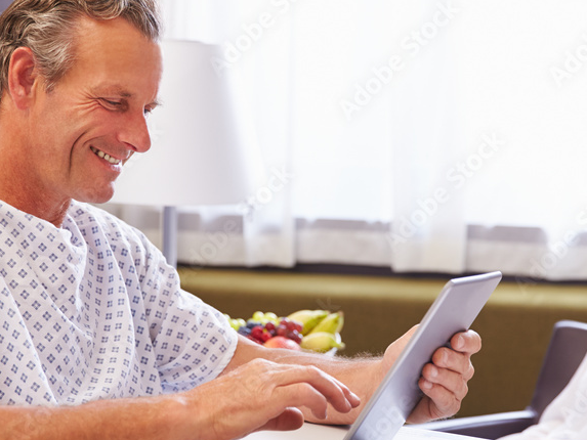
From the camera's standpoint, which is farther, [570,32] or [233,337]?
[570,32]

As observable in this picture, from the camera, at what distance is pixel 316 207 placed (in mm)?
3177

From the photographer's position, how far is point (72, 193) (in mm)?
1442

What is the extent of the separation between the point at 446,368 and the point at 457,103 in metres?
1.82

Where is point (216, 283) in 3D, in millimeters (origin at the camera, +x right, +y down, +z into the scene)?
(-251, 210, 3085)

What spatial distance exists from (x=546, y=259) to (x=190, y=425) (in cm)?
207

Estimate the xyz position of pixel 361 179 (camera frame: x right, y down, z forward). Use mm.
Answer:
(227, -136, 3133)

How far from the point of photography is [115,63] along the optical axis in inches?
54.9

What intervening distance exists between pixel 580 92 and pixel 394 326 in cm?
93

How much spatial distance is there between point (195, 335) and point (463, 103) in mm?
1651

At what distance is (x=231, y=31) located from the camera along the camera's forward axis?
10.4 feet

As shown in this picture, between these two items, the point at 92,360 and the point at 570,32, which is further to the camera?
the point at 570,32

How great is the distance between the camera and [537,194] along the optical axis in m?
2.96

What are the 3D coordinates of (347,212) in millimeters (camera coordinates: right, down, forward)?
(184, -26, 3159)

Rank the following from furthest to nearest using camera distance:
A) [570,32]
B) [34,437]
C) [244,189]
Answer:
[570,32] → [244,189] → [34,437]

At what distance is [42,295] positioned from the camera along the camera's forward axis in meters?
1.37

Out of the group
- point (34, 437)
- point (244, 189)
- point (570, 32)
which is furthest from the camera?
point (570, 32)

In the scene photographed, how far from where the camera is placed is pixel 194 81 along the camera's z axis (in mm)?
2205

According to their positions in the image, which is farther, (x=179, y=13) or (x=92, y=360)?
(x=179, y=13)

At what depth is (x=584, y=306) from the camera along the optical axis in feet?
9.10

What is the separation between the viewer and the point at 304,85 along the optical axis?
316cm

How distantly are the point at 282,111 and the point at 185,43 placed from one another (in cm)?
99

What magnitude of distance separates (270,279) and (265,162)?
1.32ft
